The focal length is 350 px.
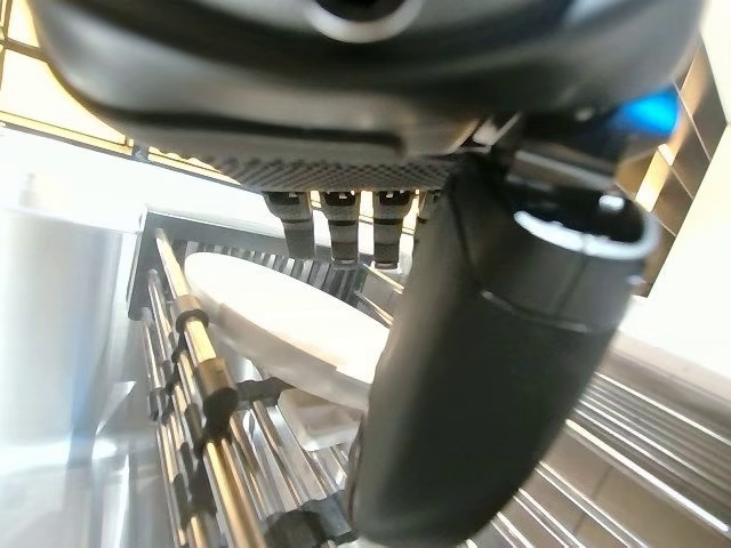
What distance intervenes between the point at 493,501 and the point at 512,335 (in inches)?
1.63

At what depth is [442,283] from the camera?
0.197 ft

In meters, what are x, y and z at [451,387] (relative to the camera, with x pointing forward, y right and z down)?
(0.063, 0.013, 0.018)

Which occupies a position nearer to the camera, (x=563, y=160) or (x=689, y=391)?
(x=563, y=160)

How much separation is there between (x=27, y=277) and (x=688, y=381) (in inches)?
18.18

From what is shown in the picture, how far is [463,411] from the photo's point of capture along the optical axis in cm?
6.4

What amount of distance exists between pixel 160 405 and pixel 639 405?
29.3 centimetres

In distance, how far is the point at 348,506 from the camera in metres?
0.092

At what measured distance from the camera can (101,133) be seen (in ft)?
0.959

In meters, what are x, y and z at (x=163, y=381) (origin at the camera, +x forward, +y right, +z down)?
(0.175, -0.107, 0.046)

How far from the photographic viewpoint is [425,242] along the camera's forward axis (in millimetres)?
66

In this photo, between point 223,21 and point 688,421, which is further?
point 688,421

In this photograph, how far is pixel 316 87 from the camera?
46mm

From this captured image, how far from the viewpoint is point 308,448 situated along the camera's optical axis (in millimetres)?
200

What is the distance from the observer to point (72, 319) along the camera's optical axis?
26.5 cm

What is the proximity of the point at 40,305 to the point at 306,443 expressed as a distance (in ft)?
0.736

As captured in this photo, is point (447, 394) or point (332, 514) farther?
point (332, 514)
